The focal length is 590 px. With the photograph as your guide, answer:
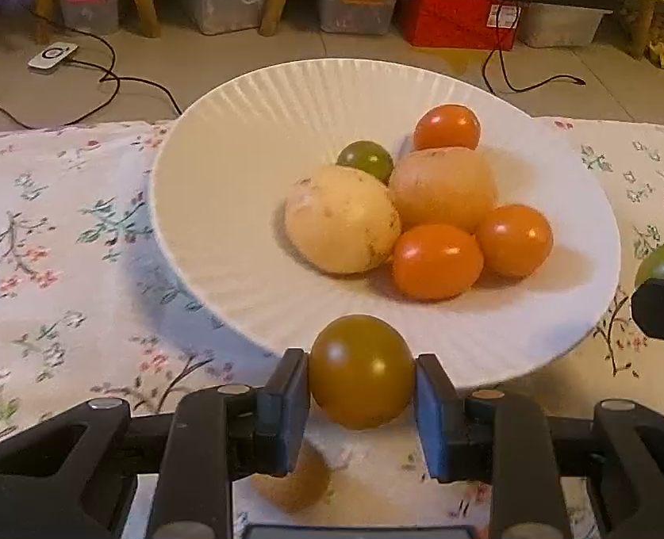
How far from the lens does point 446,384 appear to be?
124 mm

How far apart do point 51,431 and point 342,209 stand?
0.171 metres

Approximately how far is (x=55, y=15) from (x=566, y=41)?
1.086 metres

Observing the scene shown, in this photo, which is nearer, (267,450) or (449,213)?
(267,450)

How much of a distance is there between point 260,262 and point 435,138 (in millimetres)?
112

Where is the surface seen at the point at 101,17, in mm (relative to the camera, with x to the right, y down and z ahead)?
(-444, -471, 993)

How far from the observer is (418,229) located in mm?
246

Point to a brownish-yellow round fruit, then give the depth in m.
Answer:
(360, 370), 0.142 m

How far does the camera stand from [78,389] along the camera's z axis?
8.37 inches

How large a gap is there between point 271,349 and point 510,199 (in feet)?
0.532

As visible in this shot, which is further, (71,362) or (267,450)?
(71,362)

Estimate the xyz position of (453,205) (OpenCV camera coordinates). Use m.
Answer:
(0.053, -0.027, 0.252)

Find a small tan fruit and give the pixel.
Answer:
[291, 485]

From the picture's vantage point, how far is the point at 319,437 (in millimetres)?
218

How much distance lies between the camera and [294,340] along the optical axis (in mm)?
200

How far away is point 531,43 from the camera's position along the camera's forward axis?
1166 millimetres

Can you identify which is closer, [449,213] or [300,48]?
[449,213]

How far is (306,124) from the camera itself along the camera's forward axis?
304 millimetres

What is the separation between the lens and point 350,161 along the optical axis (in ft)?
0.917

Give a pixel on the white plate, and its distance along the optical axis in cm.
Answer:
(220, 164), 26.7 cm
